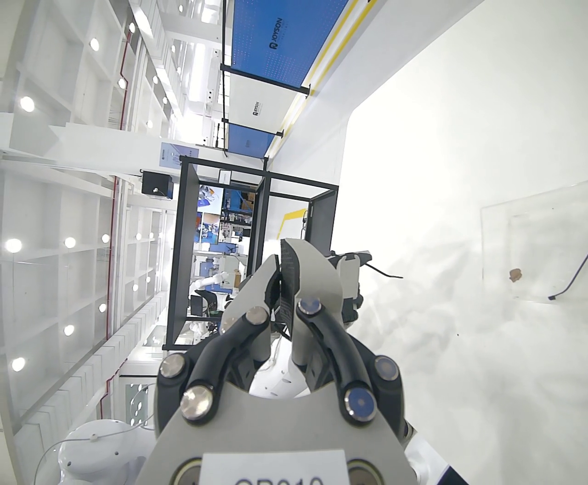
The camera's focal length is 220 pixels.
[request] Camera distance of the spot at (455, 439) (m)? Digits only.
[reply] 0.24
[request] I'm wondering how far the spot at (210, 89) is from the spot at (455, 439). Measure in m. Digits only.
[reply] 6.07
[request] What is the depth value of the spot at (135, 380) (m)? Digits only.
[reply] 4.28
[request] which one closer to camera, the spot at (341, 137) or the spot at (176, 50)?
[reply] spot at (341, 137)
[request] How far apart, point to point, are the spot at (315, 197) and the spot at (341, 137) (m)? Digits only.
[reply] 1.08
[request] Which has the lower depth value, the spot at (525, 248) or the spot at (315, 197)?
[reply] spot at (525, 248)
[request] Along the viewing direction, how far away is the spot at (210, 89) (m)? Digits only.
[reply] 4.76
